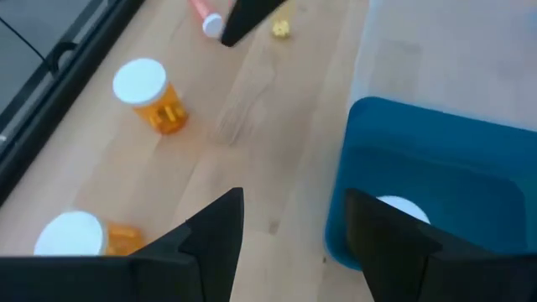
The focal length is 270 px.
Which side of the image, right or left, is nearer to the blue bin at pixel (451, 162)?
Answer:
right
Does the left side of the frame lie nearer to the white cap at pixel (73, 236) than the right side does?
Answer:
yes
